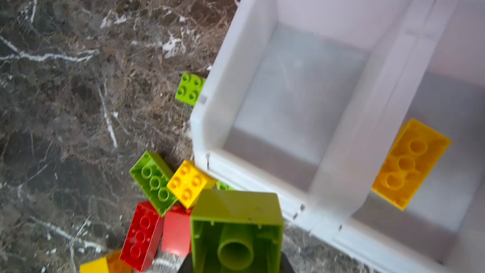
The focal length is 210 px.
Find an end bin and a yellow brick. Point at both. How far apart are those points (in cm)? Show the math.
End bin: pixel (211, 114), depth ≈ 16.8 cm
Yellow brick: pixel (411, 163), depth ≈ 16.7 cm
Offset in the image plane ≈ 16.7 cm
Depth offset = 16.8 − 16.7 = 0.1 cm
Straight-line distance = √(offset in the image plane² + depth offset²) = √(16.7² + 0.1²) = 16.7 cm
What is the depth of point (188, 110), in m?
0.25
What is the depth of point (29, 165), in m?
0.31
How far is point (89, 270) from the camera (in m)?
0.23
